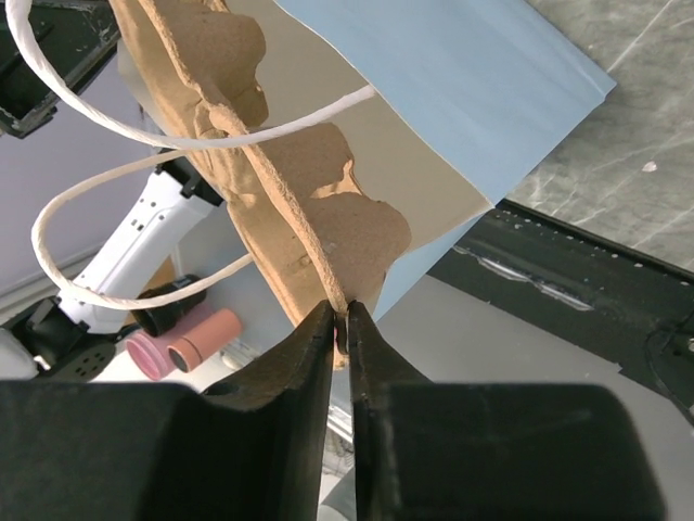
### distance from camera to the spot at x=307, y=369? (in inches) Answer in a sentence.
It's 3.4 inches away.

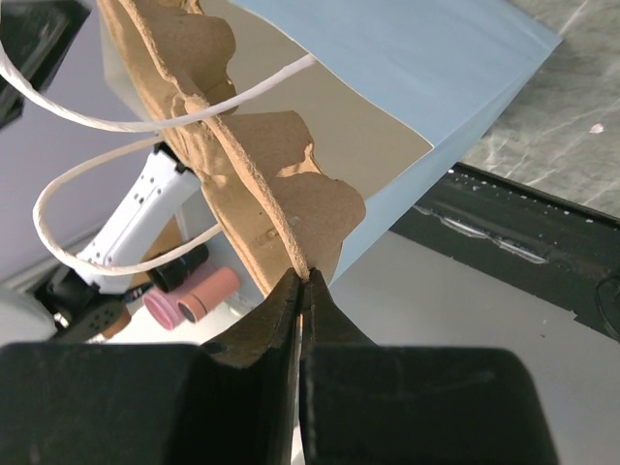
### distance from camera to the spot at x=447, y=303? (in inches) Answer in a sentence.
It's 21.0 inches away.

